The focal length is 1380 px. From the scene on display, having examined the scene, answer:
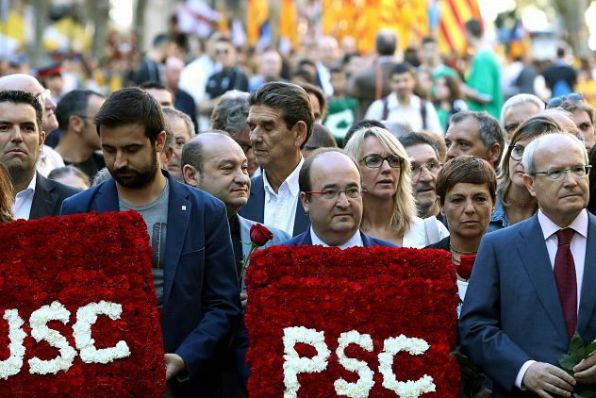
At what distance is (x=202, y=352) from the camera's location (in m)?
6.64

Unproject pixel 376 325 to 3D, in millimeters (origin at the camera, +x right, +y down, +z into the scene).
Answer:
(373, 601, 6519)

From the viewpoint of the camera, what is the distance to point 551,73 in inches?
874

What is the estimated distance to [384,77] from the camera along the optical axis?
14.9 m

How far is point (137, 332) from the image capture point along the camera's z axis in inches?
254

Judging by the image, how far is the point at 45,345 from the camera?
649 cm

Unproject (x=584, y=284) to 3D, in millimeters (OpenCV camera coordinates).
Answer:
(1333, 398, 6400)

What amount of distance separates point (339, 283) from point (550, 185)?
1.11 metres

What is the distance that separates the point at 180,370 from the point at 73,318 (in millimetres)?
568

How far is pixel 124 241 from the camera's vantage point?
6547 mm

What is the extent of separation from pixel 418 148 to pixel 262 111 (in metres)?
1.41

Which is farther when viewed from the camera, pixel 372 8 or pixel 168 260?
pixel 372 8

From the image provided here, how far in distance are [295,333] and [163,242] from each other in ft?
2.80

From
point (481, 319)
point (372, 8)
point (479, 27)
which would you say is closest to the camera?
point (481, 319)

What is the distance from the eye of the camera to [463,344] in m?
6.49

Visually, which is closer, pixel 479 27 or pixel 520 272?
pixel 520 272

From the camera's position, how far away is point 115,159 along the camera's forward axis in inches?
267

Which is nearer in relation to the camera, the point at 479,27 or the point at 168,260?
the point at 168,260

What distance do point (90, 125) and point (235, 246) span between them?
3798mm

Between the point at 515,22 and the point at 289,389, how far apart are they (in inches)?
1493

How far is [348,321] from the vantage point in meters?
6.52

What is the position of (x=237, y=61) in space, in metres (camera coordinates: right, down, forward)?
(-0.93, -2.10, 21.06)

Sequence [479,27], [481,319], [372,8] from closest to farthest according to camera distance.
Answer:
[481,319] < [479,27] < [372,8]
